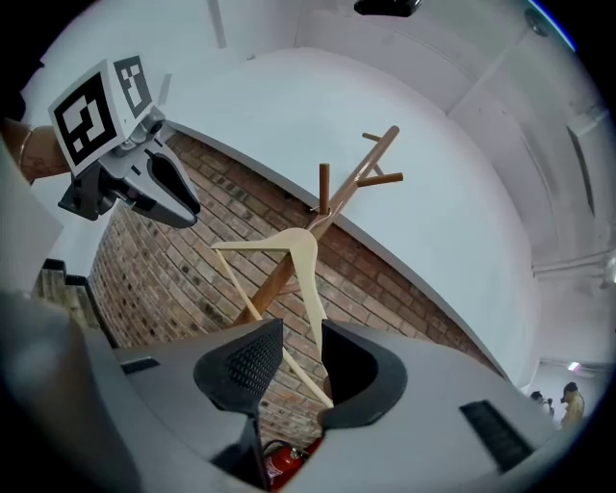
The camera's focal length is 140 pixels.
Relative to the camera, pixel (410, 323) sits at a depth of 549mm.
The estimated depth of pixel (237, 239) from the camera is 558mm.
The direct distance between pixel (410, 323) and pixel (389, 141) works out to 734mm.
